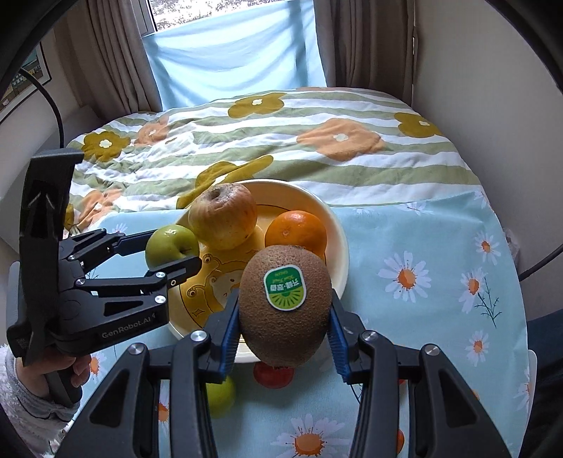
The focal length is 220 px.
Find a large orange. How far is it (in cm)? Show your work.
Pixel: (298, 228)
Endpoints: (269, 225), (326, 237)
Span in pixels = sqrt((326 - 269)**2 + (237 - 225)**2) = 58 px
True span ~ 5.3 cm
Depth = focal length * true span / span in pixels = 220 * 5.3 / 58 = 20.1 cm
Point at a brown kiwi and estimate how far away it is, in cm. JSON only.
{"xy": [286, 338], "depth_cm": 8.9}
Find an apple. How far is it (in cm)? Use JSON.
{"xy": [172, 242], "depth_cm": 17.2}
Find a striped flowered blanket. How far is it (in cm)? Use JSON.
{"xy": [354, 147], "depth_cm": 59.9}
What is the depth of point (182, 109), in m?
0.92
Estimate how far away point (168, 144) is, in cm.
78.5
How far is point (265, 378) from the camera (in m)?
0.15
